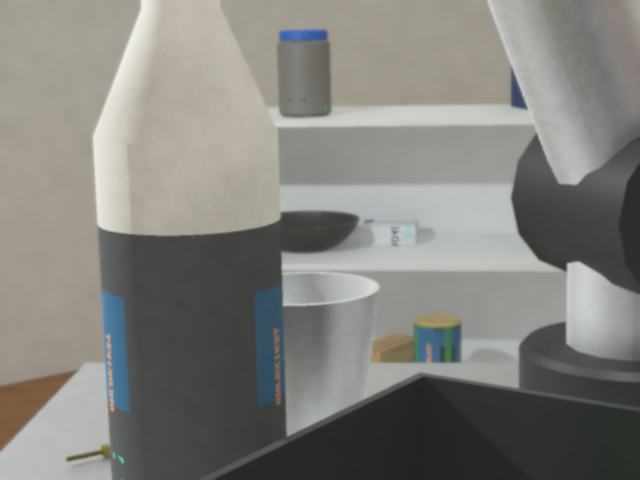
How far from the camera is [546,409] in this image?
1.716 ft

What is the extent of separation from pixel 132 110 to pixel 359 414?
153 mm

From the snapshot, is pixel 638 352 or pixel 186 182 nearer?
pixel 186 182

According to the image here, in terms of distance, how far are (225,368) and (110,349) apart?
5.1cm

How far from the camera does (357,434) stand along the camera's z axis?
513 mm

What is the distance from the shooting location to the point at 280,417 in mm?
528

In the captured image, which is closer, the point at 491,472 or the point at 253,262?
the point at 253,262

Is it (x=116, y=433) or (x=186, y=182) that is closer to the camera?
(x=186, y=182)

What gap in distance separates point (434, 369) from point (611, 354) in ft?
0.48

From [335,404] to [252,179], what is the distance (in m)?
0.17

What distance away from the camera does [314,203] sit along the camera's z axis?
212.3 centimetres

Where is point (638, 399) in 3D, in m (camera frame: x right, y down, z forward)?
(0.175, 0.088, 0.691)

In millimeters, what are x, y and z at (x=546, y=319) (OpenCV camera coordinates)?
(380, 133, 2104)

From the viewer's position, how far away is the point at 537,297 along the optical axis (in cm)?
210.0

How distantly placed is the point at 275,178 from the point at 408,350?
1.54 metres

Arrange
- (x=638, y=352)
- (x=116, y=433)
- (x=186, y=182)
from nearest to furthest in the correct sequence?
1. (x=186, y=182)
2. (x=116, y=433)
3. (x=638, y=352)

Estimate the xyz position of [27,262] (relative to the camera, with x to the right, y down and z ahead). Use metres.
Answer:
(-0.831, 0.064, 3.566)

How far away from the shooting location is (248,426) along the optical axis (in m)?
0.51

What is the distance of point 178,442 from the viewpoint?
50.4cm

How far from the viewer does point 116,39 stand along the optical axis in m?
3.65

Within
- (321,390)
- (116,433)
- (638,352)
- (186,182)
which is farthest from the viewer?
(638,352)

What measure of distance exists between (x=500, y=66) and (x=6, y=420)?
7.481ft

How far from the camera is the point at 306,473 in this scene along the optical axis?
485 mm
